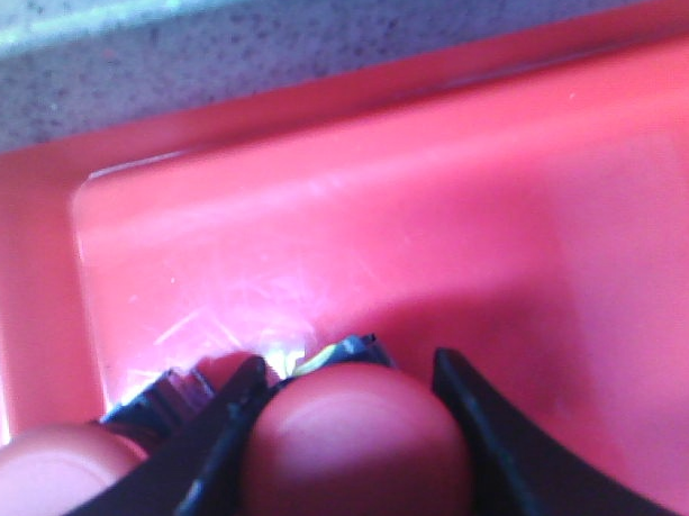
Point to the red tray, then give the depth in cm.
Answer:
(441,201), 17.8 cm

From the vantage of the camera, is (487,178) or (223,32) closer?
(223,32)

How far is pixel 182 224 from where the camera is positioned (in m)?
0.18

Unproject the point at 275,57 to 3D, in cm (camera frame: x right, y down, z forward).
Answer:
(-1.5, -4.4, 12.1)

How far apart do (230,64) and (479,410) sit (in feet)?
0.28

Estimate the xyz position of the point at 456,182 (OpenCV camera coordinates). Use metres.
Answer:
(0.036, -0.024, 0.178)

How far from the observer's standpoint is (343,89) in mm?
157

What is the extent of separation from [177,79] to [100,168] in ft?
0.24

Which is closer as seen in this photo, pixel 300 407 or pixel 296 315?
pixel 300 407

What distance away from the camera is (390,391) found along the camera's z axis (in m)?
0.09

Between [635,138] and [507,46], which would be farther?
[635,138]

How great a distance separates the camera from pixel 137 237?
18.2 cm

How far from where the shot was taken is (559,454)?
0.08m

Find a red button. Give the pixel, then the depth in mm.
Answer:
(357,450), 83 mm

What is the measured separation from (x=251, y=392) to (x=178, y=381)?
3.11 inches

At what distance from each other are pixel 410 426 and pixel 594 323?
111 mm

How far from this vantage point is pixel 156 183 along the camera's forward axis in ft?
0.60

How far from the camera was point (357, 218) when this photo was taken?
179 millimetres

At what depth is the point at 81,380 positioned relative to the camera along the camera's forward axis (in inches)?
6.89
